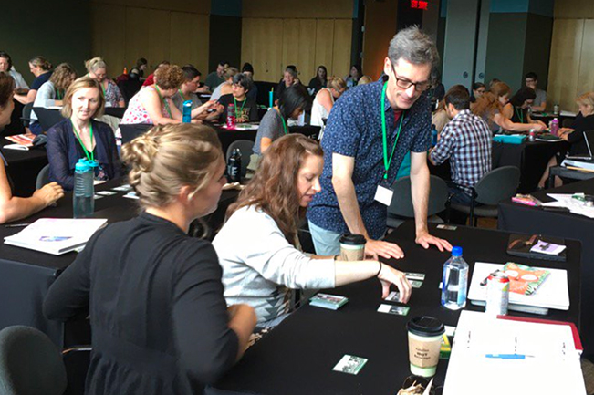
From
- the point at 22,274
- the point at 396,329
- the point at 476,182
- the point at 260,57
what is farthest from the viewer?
the point at 260,57

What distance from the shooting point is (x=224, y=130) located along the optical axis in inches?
269

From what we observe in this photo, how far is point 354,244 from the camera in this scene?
81.4 inches

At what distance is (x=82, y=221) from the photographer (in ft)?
9.00

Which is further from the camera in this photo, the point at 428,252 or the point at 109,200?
the point at 109,200

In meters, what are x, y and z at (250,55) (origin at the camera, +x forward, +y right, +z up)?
(17.95, -1.25, 3.81)

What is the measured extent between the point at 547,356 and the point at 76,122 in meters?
2.96

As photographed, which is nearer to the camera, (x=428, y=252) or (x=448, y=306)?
(x=448, y=306)

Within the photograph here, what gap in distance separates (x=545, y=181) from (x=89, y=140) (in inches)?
202

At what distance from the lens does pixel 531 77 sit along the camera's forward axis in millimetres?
11804

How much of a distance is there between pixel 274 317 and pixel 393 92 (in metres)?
0.96

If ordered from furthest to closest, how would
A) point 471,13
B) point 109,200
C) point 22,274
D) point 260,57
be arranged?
point 260,57
point 471,13
point 109,200
point 22,274

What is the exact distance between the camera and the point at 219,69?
44.8 feet

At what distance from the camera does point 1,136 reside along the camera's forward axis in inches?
243

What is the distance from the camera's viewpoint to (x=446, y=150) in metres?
5.05

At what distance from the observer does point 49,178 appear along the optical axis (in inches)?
146

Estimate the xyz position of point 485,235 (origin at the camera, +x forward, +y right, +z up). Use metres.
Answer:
(2.70, 0.76, -0.15)

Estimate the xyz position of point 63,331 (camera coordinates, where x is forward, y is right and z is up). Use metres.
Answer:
(2.30, -0.79, -0.45)

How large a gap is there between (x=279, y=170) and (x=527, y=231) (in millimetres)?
1973

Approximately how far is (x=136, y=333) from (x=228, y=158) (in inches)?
131

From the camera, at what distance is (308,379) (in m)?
1.46

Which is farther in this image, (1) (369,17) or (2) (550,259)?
(1) (369,17)

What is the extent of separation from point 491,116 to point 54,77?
15.1 ft
